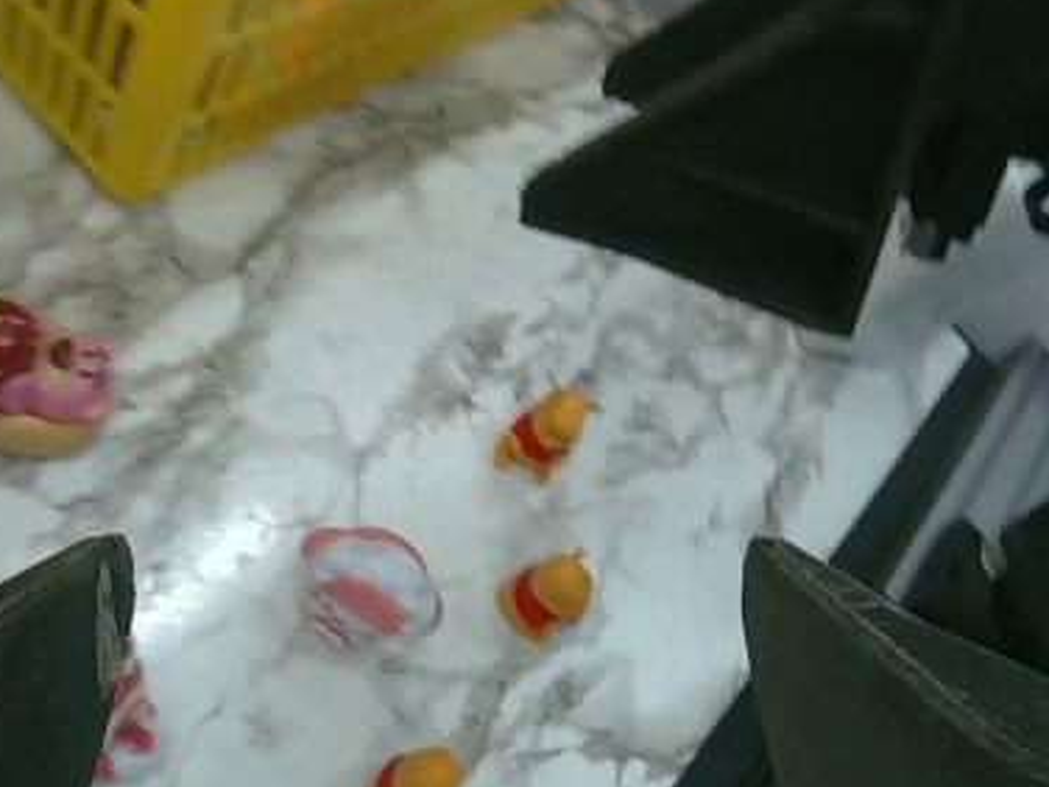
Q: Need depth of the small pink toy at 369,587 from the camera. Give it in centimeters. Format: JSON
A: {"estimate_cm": 39.5}
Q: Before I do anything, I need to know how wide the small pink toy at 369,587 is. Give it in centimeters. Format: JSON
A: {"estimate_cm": 4.9}
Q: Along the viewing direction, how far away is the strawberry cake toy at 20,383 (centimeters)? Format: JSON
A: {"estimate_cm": 39.1}
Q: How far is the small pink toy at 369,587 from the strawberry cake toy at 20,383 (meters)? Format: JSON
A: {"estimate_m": 0.145}
